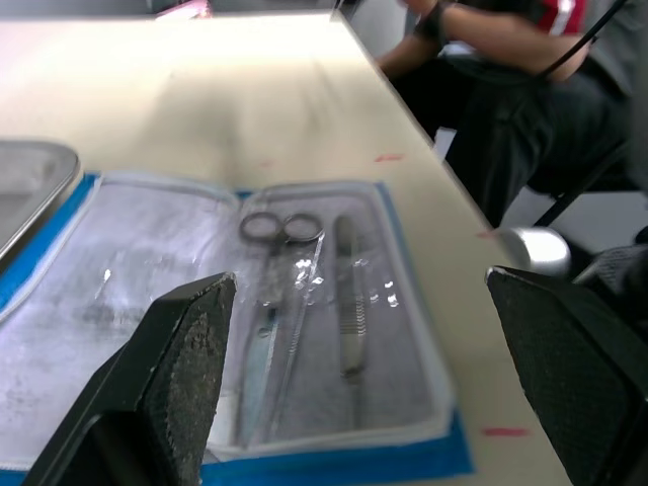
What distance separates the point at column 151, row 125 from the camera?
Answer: 13.5 in.
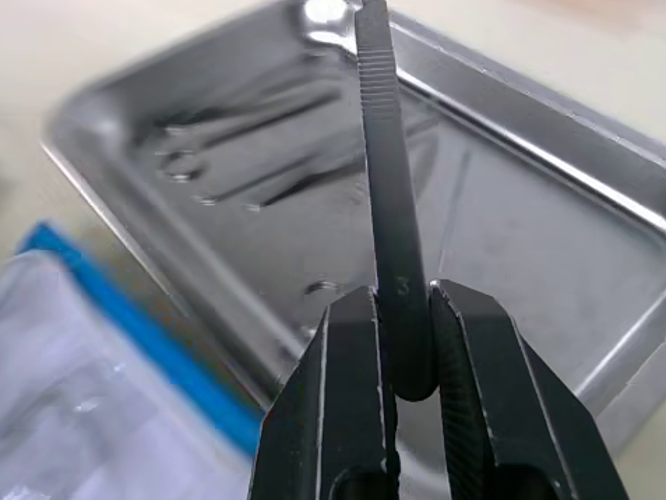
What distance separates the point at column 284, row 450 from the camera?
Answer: 2.4 in.
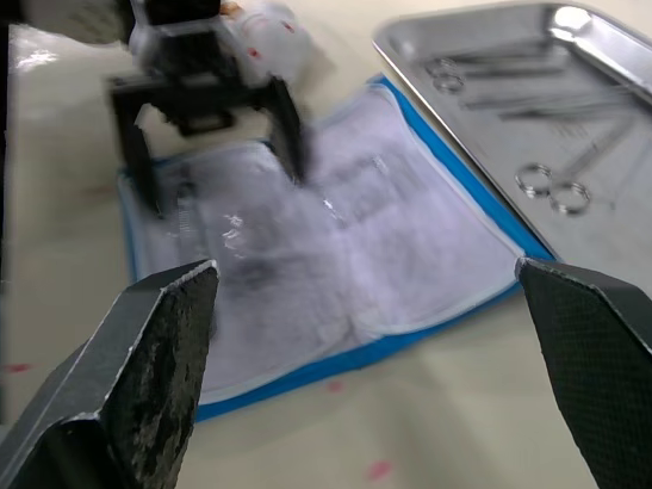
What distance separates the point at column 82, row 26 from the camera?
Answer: 12.0 in.
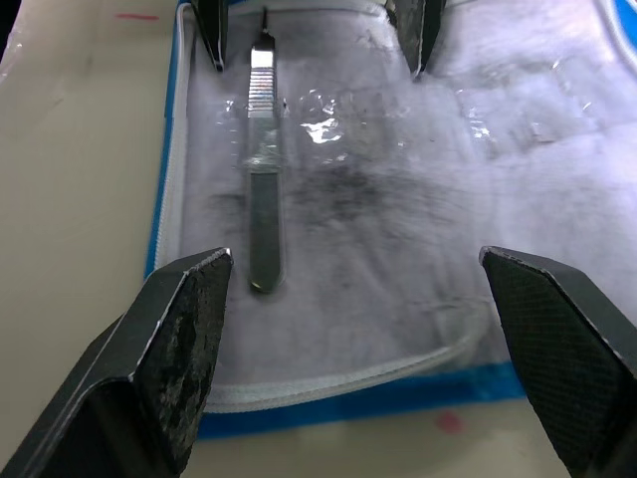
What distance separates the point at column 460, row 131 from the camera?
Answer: 5.2 in.
